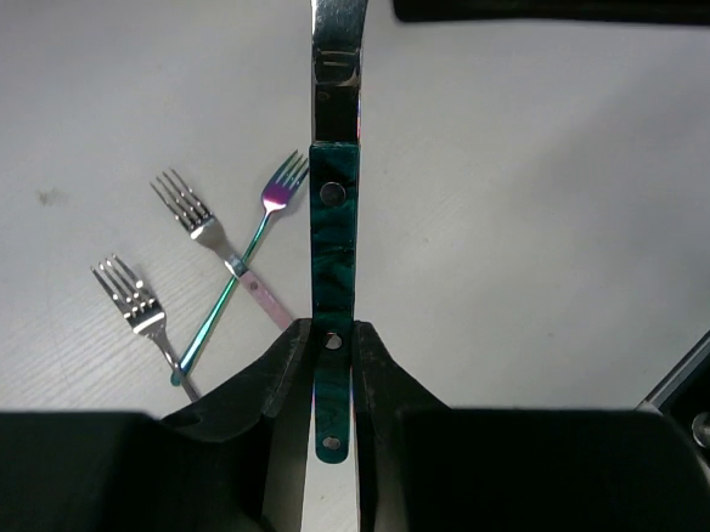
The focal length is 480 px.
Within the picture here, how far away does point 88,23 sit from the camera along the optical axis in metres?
0.403

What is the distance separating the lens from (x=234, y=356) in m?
0.364

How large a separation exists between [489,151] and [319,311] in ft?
1.099

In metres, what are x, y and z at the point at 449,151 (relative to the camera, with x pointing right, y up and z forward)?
(0.082, 0.100, 0.419)

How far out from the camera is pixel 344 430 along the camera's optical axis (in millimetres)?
152

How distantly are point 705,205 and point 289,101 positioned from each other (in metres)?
0.391

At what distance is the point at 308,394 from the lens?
0.127 m

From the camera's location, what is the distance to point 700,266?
1.397 ft

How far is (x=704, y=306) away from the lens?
1.372ft

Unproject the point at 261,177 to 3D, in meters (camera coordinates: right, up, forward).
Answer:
(-0.077, 0.073, 0.395)

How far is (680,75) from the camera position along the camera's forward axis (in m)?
0.464

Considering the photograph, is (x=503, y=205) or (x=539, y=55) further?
(x=539, y=55)

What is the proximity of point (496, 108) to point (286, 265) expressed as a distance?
23.7 centimetres

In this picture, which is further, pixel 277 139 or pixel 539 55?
pixel 539 55

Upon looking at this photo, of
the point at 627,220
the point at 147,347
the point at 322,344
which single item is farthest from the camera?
the point at 627,220

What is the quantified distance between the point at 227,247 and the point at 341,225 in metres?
0.273

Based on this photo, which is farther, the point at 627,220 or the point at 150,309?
the point at 627,220

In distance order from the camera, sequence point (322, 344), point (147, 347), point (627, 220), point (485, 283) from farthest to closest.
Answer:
point (627, 220) > point (485, 283) > point (147, 347) > point (322, 344)

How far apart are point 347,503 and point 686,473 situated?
0.362 m

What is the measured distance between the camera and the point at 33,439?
32 millimetres

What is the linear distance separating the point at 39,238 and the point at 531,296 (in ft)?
1.310

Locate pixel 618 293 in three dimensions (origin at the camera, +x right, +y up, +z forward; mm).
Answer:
(229, -24, 411)

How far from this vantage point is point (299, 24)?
16.79 inches
